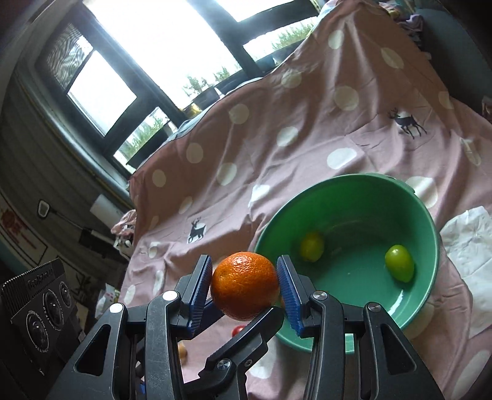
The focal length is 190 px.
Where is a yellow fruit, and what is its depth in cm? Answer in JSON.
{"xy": [312, 246], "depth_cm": 23.3}
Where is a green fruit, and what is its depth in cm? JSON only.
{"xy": [399, 267], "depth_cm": 14.7}
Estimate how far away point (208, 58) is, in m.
0.913
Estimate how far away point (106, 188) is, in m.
1.069
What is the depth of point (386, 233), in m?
0.195
